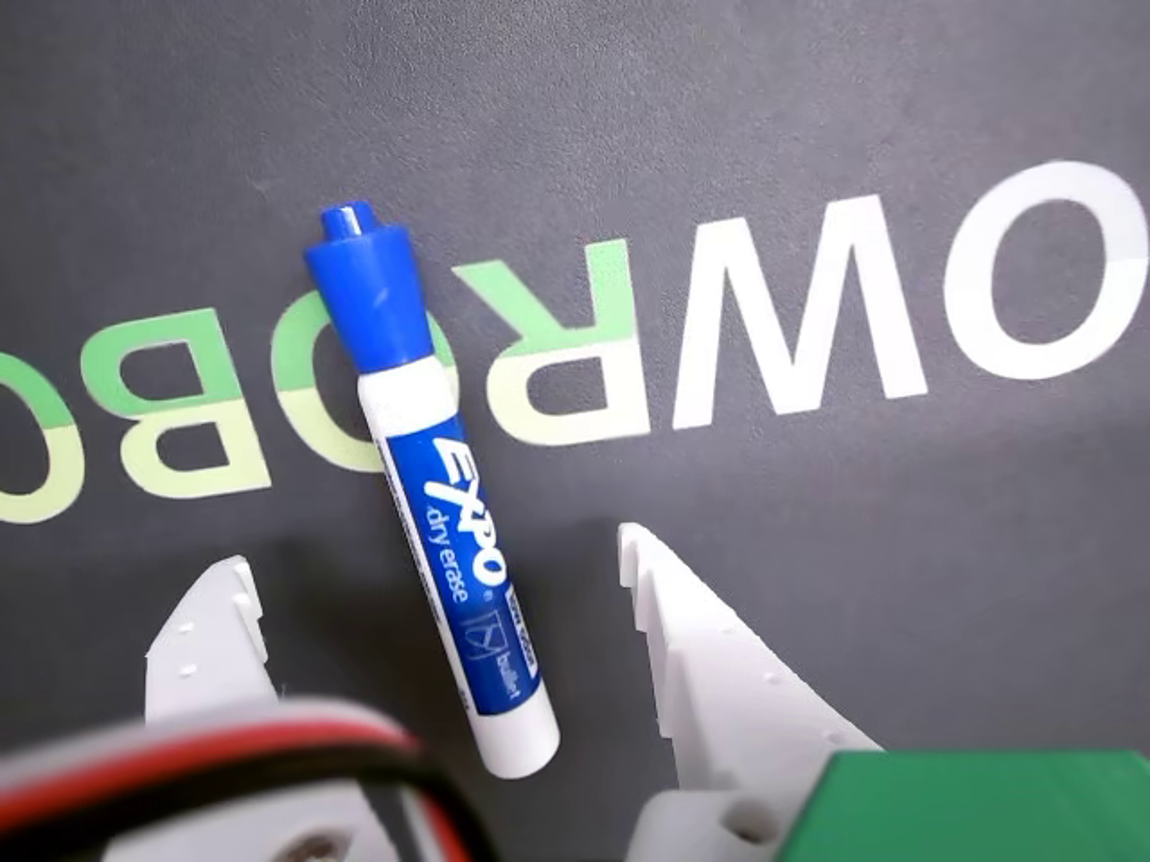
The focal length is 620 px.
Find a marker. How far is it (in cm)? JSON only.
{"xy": [441, 507], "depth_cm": 11.9}
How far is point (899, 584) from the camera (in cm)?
13.8
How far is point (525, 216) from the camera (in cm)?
11.8
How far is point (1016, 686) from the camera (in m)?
0.14
